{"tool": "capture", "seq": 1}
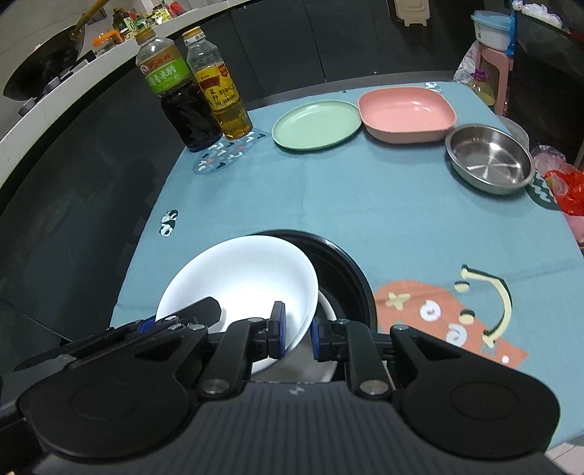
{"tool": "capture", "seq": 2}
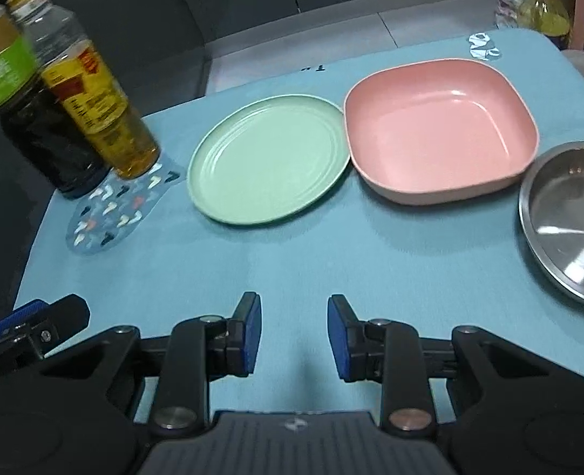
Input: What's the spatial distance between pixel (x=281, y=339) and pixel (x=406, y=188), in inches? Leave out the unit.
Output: 5.1
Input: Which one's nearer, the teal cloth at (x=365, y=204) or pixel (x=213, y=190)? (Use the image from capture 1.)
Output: teal cloth at (x=365, y=204)
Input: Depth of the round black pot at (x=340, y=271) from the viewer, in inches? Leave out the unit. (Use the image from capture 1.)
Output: 7.8
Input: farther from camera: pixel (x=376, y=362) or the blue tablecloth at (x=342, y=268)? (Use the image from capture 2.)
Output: blue tablecloth at (x=342, y=268)
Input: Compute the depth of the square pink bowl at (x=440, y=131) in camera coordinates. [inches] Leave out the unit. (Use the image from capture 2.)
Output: 11.0
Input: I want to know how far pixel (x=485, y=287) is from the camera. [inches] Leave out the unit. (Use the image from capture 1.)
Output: 7.5
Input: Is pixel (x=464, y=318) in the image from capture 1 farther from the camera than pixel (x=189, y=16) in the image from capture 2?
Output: no
